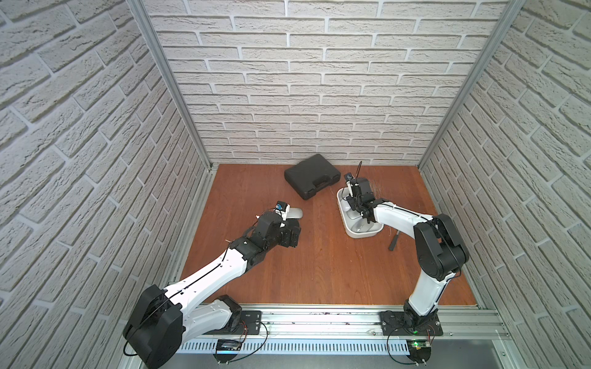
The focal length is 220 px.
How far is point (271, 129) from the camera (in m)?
1.097
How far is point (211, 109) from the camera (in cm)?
100.9
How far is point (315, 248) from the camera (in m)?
0.932
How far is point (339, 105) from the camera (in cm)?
99.9
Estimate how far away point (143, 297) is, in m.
0.426
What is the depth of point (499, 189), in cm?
76.4
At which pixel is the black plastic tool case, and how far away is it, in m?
(307, 177), 1.112 m
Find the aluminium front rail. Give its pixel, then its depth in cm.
(280, 322), 76.5 cm
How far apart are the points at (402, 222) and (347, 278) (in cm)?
38.3
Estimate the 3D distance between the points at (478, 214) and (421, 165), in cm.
43.7
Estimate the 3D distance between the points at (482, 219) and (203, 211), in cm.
115.8
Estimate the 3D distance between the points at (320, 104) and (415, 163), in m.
0.666
